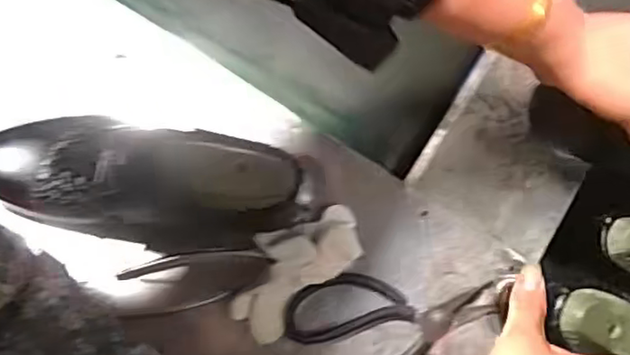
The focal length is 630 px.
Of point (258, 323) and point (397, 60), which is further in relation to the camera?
point (397, 60)

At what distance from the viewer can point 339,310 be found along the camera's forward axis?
510mm

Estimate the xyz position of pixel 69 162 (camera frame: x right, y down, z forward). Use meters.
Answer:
(-0.186, -0.012, 0.480)

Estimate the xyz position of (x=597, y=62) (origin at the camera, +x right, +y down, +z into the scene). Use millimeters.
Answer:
(175, -71, 389)

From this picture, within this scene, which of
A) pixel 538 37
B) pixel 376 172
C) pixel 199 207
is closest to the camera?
pixel 538 37

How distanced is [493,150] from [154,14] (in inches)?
12.68

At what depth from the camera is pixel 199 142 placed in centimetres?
45.7

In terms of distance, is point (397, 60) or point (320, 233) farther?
point (397, 60)

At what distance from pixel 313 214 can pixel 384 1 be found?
20.8 centimetres

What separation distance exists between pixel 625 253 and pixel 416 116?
210 millimetres

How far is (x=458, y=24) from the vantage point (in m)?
0.381

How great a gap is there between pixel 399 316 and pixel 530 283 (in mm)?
116

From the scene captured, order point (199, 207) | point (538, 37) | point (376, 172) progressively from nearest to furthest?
point (538, 37) → point (199, 207) → point (376, 172)

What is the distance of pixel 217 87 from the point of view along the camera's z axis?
0.545 metres

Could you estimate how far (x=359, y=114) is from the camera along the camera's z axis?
575 millimetres

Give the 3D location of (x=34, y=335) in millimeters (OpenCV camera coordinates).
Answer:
(-196, 111, 444)

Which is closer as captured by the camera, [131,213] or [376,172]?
[131,213]

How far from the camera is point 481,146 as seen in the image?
0.555 meters

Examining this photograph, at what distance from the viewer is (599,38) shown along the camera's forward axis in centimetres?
38.7

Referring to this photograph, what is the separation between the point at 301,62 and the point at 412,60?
98mm

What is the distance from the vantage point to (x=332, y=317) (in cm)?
50.7

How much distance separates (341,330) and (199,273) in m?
0.122

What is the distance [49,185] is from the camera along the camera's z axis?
1.589ft
